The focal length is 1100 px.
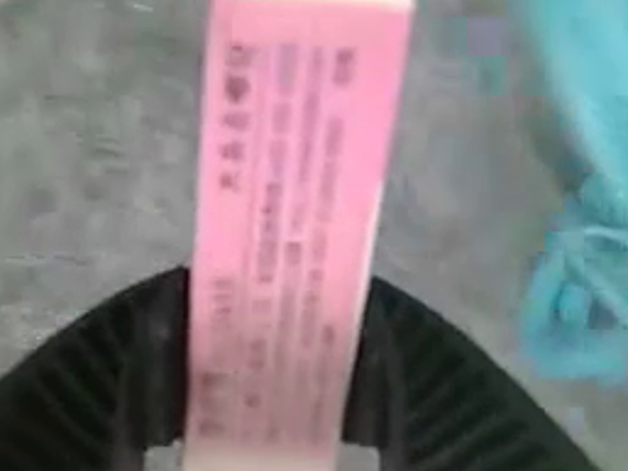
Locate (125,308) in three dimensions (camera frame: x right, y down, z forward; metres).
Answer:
(-0.020, 0.008, 0.116)

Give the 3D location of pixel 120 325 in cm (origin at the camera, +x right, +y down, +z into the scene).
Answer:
(-2.0, 0.9, 11.4)

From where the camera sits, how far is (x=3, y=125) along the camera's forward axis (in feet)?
0.69

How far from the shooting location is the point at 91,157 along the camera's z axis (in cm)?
21.3

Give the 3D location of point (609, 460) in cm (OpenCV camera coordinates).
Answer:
(6.5, 4.9, 24.5)

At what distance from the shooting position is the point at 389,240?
0.728 feet

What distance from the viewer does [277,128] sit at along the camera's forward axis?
99 mm

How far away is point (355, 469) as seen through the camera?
0.25m

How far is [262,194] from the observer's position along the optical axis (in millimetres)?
104

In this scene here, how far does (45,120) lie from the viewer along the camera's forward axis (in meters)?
0.21

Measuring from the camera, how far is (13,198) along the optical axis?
21.7cm

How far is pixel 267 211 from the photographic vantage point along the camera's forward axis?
4.14 inches

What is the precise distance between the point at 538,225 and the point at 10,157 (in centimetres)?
10.5

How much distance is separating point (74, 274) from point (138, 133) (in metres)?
0.03

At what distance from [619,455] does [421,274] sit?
0.206 ft
